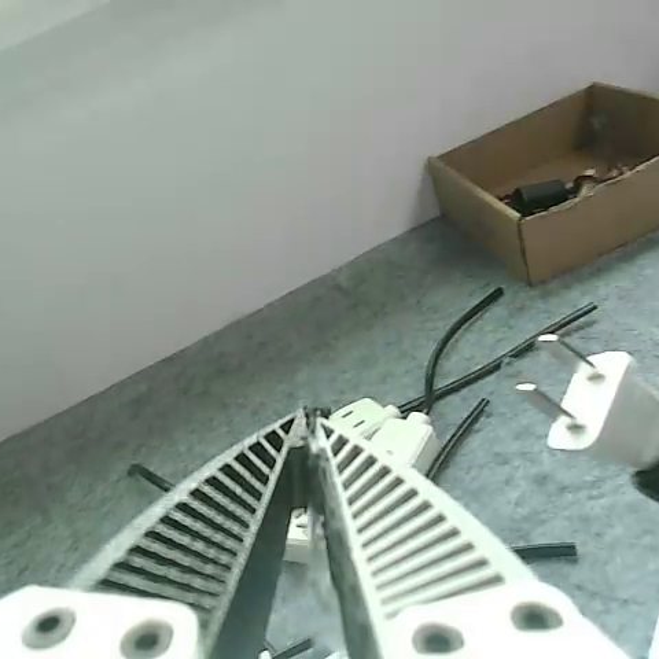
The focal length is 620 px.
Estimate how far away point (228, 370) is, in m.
0.45
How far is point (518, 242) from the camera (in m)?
0.38
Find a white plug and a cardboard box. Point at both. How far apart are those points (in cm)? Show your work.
White plug: pixel (611, 418), depth ≈ 12.9 cm
Cardboard box: pixel (541, 243), depth ≈ 38.0 cm
Gap in the image plane ≈ 10.1 cm
Depth gap = 38.0 - 12.9 = 25.1 cm
Distance = √(gap in the image plane² + depth gap²) = √(10.1² + 25.1²) = 27.1 cm
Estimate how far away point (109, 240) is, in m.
0.45
